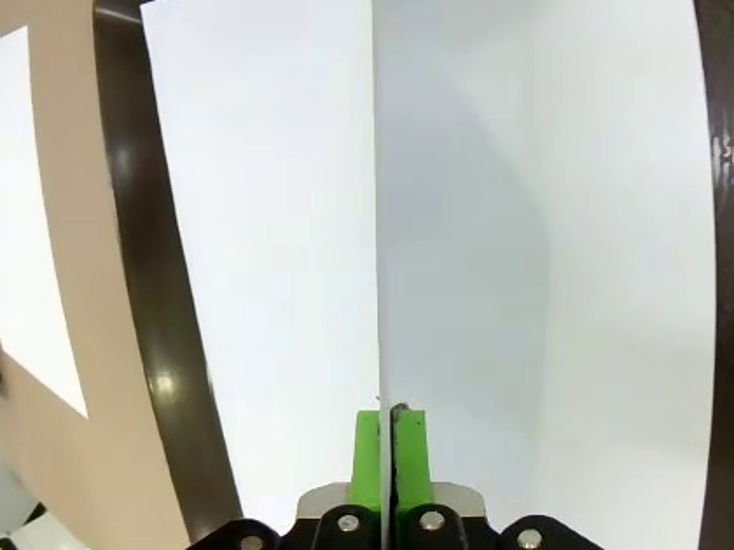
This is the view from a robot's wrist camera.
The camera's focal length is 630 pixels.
What's the depth to point (532,227) in millimetres? No need to be exact.
=> ~171 mm
From this vantage point, how far off is point (600,137) in millimetres? No need to be exact.
=> ~150 mm
How far is point (537,163) to point (532,227) in millimetres? No need to be exact.
=> ~18 mm
